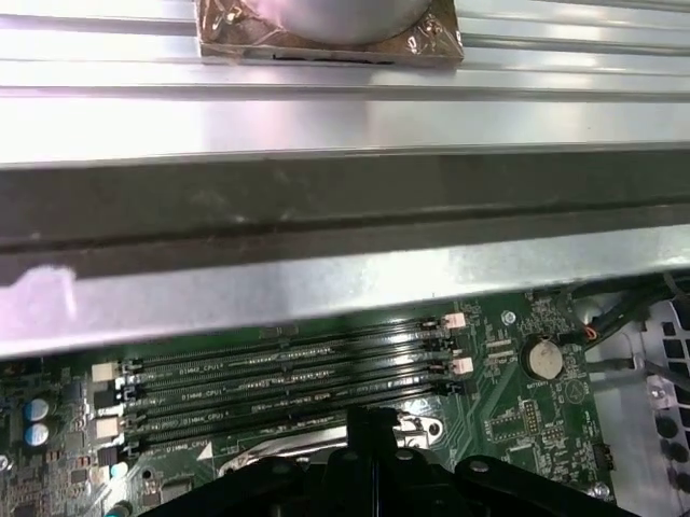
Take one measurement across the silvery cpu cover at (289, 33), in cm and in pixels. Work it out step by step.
Actual size: about 15.5 cm
Endpoints: (198, 33), (458, 33)
Size in pixels = 458 - 198 = 260 px
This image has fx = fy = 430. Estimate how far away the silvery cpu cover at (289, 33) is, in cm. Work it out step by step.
Distance from the camera = focal length * actual size / size in pixels = 430 * 15.5 / 260 = 25.6 cm
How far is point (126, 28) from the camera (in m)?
0.224
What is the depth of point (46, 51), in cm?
21.1
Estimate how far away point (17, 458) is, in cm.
16.2
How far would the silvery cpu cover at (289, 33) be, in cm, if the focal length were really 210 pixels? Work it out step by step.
Distance from the camera = focal length * actual size / size in pixels = 210 * 15.5 / 260 = 12.5 cm
